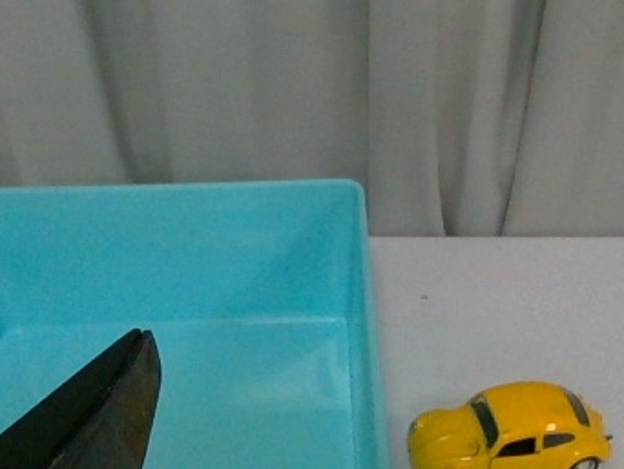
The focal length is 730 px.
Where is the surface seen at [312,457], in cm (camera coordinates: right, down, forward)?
(0.1, 11.9, 40.2)

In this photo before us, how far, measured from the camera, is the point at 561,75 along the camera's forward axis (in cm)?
46.7

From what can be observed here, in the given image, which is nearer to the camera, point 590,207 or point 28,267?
point 28,267

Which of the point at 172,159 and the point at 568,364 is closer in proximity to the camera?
the point at 568,364

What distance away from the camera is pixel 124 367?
0.092 meters

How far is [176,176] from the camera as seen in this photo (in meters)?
0.536

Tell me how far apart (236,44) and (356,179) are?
13.7 cm

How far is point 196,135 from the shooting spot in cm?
51.3

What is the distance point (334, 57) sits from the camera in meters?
0.481

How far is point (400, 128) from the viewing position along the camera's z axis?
0.493 meters

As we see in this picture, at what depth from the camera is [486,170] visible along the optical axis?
0.524 meters

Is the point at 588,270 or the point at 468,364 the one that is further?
the point at 588,270

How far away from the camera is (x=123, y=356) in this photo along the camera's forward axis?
0.307 ft

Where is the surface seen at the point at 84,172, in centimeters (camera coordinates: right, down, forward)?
(-16.2, -4.5, 53.6)

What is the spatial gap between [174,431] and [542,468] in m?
0.200

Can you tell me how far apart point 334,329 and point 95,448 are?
399 millimetres

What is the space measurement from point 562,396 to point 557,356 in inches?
3.31

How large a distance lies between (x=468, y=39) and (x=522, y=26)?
4.1cm

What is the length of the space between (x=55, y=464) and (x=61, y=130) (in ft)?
1.543

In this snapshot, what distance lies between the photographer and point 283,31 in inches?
18.38

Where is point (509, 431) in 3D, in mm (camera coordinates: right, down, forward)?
(98, 98, 361)
